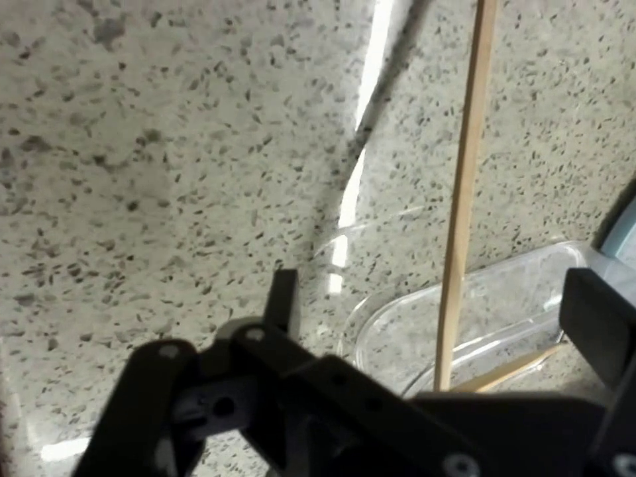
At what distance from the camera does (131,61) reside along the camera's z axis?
15.5 centimetres

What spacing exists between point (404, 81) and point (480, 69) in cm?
3.3

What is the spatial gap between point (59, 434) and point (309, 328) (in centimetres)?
11.1

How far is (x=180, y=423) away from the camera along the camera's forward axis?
103 mm

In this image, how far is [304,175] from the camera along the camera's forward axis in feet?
0.643

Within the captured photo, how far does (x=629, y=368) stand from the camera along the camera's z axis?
0.304 ft

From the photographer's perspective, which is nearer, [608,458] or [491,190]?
[608,458]

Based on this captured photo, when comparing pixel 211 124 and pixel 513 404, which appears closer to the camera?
pixel 513 404

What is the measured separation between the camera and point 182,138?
0.171 meters

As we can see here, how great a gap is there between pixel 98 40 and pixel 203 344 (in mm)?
123

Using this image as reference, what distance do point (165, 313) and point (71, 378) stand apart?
0.042m

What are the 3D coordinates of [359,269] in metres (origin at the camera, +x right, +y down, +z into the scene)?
(0.020, 0.015, 0.229)

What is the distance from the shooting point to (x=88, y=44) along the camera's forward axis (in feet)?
0.490

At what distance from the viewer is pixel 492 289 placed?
276mm

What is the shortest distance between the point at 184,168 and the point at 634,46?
9.04 inches

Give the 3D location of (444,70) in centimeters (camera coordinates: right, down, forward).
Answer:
(5.3, -7.0, 20.1)

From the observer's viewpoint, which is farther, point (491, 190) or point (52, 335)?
point (491, 190)

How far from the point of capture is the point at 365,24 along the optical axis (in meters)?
0.180

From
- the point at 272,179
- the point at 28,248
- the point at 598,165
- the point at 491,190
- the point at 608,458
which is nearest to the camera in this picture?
the point at 608,458

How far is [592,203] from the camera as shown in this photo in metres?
0.280

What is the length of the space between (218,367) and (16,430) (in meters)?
0.131

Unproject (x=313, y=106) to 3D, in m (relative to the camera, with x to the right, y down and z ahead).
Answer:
(-0.002, -0.050, 0.185)

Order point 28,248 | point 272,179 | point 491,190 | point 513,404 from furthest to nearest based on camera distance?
point 491,190, point 272,179, point 28,248, point 513,404
